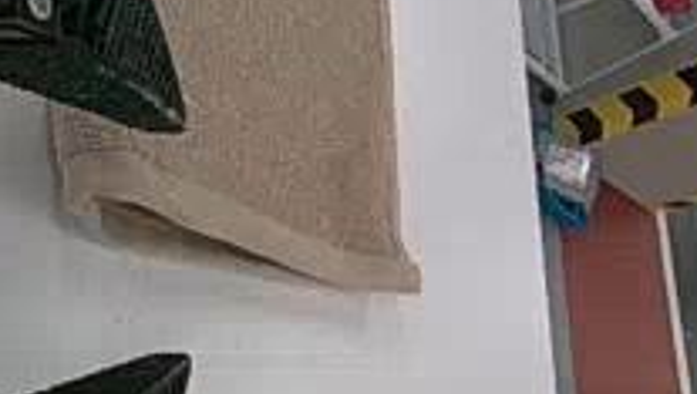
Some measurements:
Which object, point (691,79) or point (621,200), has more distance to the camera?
point (621,200)
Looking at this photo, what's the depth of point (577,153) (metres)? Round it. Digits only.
2.2
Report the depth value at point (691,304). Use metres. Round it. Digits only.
3.1
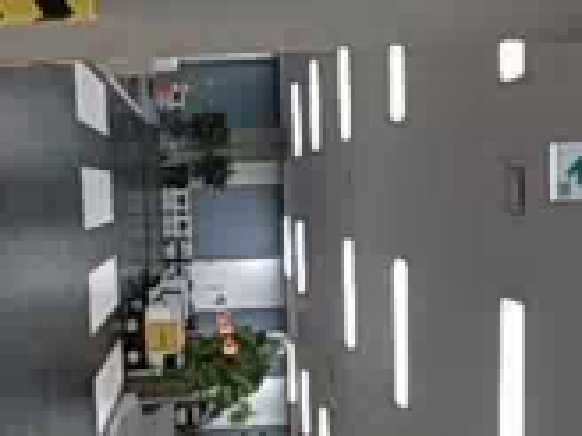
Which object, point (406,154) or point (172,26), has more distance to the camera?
point (406,154)
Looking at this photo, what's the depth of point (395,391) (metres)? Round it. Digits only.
7.0
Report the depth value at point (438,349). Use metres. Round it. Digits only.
5.7
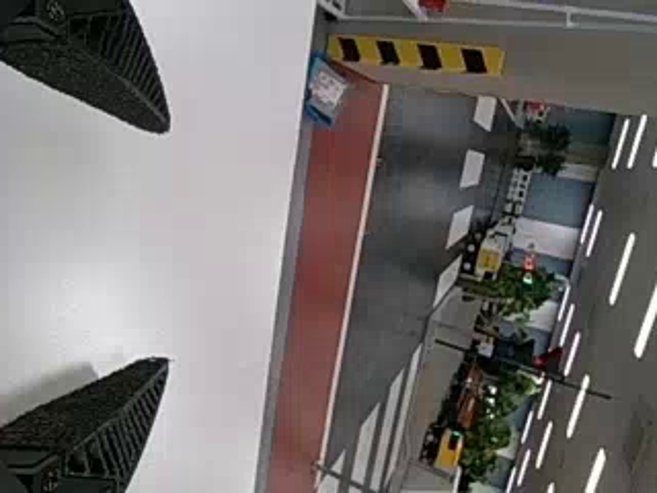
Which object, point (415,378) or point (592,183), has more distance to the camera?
point (592,183)
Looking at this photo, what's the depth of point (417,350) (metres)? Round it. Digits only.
6.4
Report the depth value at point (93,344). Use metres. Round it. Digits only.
0.3
